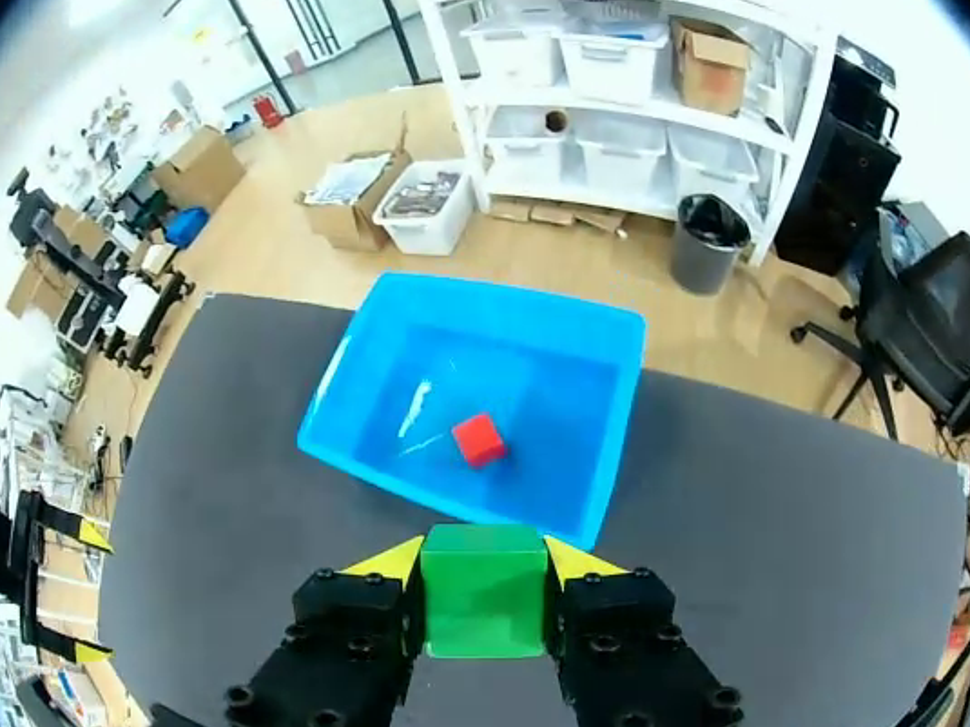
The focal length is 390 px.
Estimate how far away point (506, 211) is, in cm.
139.1
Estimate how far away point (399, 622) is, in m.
0.075
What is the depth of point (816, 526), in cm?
23.0
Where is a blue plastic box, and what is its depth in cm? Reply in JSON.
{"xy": [436, 350], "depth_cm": 34.9}
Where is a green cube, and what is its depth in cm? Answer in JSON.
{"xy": [483, 573], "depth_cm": 9.5}
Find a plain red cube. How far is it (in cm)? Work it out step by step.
Position in the image: (479, 441)
Endpoints: (468, 419), (489, 461)
Apparent span = √((489 - 468)² + (461 - 419)²) = 47 px
Actual span ≈ 3.5 cm
Depth = focal length · actual span / apparent span = 390 · 3.5 / 47 = 29.0 cm
